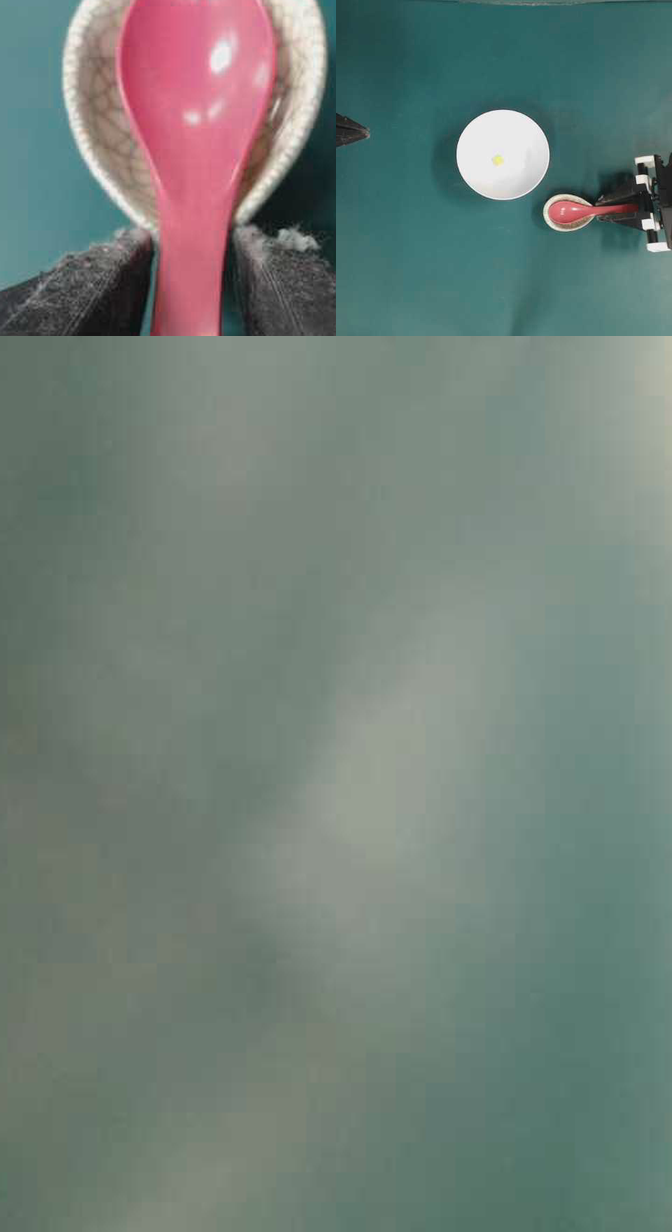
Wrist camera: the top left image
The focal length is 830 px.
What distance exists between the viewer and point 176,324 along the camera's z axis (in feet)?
0.551

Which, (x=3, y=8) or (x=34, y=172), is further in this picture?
(x=3, y=8)

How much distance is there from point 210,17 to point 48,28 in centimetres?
6.0

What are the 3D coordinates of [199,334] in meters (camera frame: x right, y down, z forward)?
(0.006, 0.034, 0.166)

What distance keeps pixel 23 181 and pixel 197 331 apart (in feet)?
0.242

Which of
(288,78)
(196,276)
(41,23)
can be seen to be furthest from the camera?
(41,23)

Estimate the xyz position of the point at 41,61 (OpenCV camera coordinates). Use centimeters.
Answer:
(-3.6, -3.0, 24.2)

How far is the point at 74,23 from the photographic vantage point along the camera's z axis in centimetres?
21.0

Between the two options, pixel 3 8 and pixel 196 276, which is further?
pixel 3 8

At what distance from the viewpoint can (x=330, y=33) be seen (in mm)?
236

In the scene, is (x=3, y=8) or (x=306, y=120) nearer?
(x=306, y=120)

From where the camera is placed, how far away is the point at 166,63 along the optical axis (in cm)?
20.7

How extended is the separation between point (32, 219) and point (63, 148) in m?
0.023

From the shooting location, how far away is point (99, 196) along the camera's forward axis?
21.2cm

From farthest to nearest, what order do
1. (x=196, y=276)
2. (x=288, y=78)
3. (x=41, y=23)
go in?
1. (x=41, y=23)
2. (x=288, y=78)
3. (x=196, y=276)

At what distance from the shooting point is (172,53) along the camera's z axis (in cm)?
20.8

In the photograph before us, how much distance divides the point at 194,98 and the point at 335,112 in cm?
4.2

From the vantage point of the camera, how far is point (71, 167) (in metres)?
0.219

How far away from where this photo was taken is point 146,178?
19.6 centimetres

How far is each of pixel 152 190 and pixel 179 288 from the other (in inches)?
1.16

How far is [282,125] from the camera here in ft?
0.642

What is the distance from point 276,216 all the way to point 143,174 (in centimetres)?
3.5

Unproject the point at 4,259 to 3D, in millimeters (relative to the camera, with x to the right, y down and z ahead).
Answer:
(-40, 22, 205)
